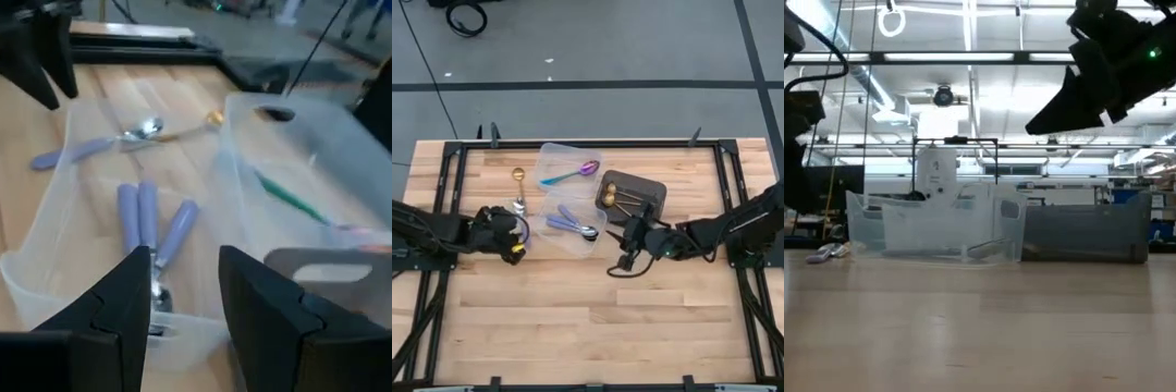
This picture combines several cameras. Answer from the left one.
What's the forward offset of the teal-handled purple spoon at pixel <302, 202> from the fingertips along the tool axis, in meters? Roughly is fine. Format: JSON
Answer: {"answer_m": 0.26}
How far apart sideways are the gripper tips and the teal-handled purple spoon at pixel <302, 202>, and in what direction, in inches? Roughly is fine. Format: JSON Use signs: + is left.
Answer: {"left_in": -6}
